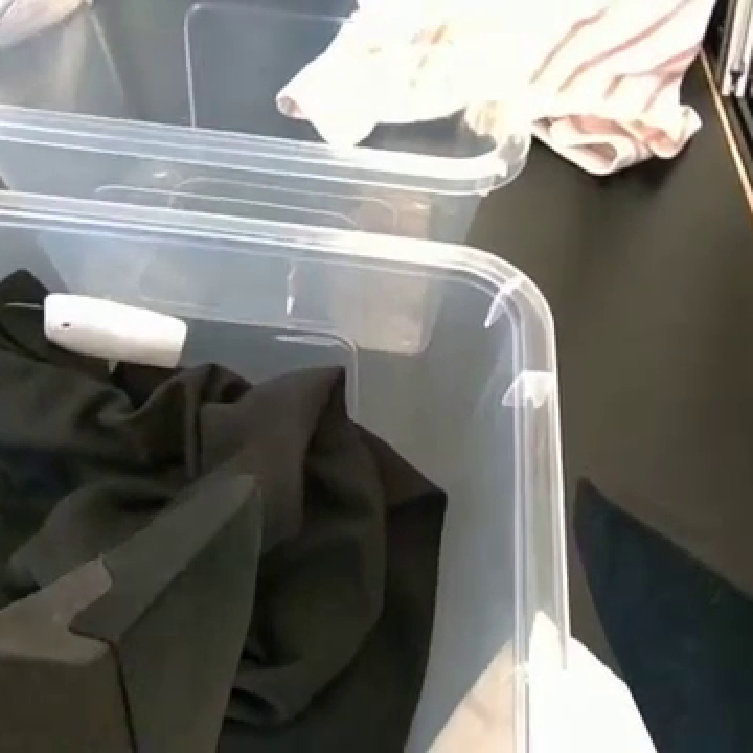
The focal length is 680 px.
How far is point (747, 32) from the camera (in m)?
0.562
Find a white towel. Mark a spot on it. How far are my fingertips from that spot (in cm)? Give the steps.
Where the fingertips would meet: pixel (422, 502), depth ≈ 11.0 cm
White towel: pixel (574, 63), depth ≈ 51.4 cm
Forward = object depth - fingertip depth = 51.4 - 11.0 = 40.4 cm
Right of the fingertips ≈ 15.4 cm
Down from the fingertips ≈ -26.3 cm
Straight-line distance = sqrt(forward^2 + right^2 + down^2) = sqrt(40.4^2 + 15.4^2 + (-26.3)^2) = 50.6 cm
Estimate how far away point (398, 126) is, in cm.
49.7
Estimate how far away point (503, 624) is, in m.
0.180
